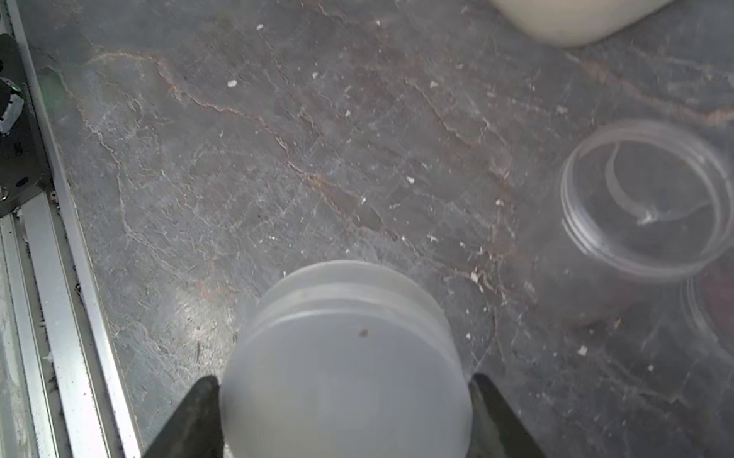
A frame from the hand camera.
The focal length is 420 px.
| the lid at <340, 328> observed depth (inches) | 3.5 |
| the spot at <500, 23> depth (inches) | 12.7 |
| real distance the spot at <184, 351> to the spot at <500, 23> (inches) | 12.5 |
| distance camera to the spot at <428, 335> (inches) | 3.5 |
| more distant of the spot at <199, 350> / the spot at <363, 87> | spot at <363, 87> |
